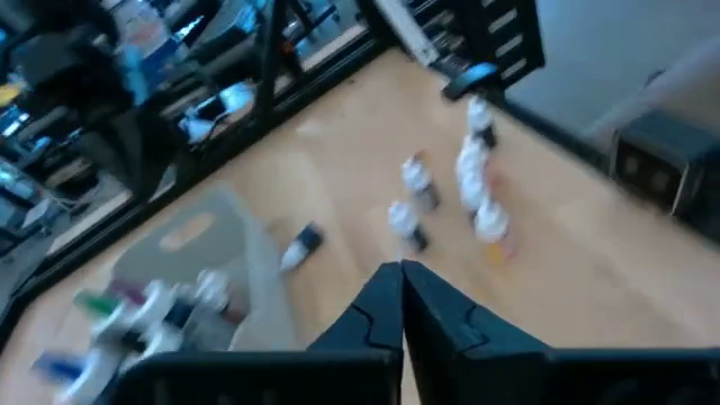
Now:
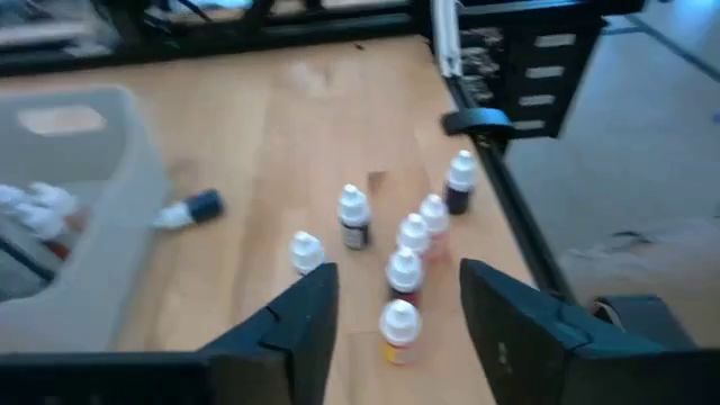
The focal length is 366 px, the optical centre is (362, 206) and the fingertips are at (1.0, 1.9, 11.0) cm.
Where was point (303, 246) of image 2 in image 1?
[398, 214]
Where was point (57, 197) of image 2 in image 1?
[214, 277]
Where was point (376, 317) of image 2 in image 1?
[472, 234]
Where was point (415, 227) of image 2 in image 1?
[466, 161]
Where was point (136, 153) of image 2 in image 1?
[250, 222]
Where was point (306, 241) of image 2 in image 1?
[398, 208]
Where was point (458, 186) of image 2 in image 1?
[480, 125]
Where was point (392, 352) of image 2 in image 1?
[498, 249]
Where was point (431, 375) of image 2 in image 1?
[534, 251]
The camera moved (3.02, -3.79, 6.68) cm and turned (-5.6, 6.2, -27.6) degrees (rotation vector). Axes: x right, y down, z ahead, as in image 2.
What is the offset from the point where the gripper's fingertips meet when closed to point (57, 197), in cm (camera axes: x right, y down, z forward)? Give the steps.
In image 1: (214, 277)
Lens distortion: small
Without the rotation = (214, 277) rotated by (5.6, -6.2, 27.6) degrees = (159, 155)
Parallax in x = 159 - 57 = 102 px
Pixels from centre = 159 - 362 = -203 px
Depth = (focal length × move right - pixels from centre × move ahead) / parallax = (366 × 3.02 - (-203) × 6.68) / 102 = (1105.32 - (-1356.04)) / 102 = 2461.36 / 102 = 24.1 cm
Right of the camera ≈ -20.4 cm
Down from the camera ≈ -0.6 cm
From the fingertips = (right, down, depth) - fingertips = (-20.4, -0.6, 24.1) - (1.0, 1.9, 11.0) = (-21.4, -2.5, 13.1) cm
Between the fingers? no
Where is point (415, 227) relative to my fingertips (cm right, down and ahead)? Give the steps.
In image 1: (466, 161)
Lens distortion: small
Without the rotation = (466, 161) rotated by (5.6, -6.2, 27.6) degrees = (444, 171)
Parallax in y = 171 - 227 = -56 px
Pixels from centre = 171 - 206 = -35 px
Depth = (focal length × move down - pixels from centre × move ahead) / parallax = (366 × (-3.79) - (-35) × 6.68) / (-56) = (-1387.14 - (-233.8)) / (-56) = -1153.34 / (-56) = 20.6 cm
Right of the camera = (x - centre x) × depth / focal length = (415 - 362) × 20.6 / 366 = 3.0 cm
Down from the camera = (y - centre y) × depth / focal length = (227 - 206) × 20.6 / 366 = 1.2 cm
From the fingertips = (right, down, depth) - fingertips = (3.0, 1.2, 20.6) - (1.0, 1.9, 11.0) = (2.0, -0.7, 9.6) cm
Between the fingers? no
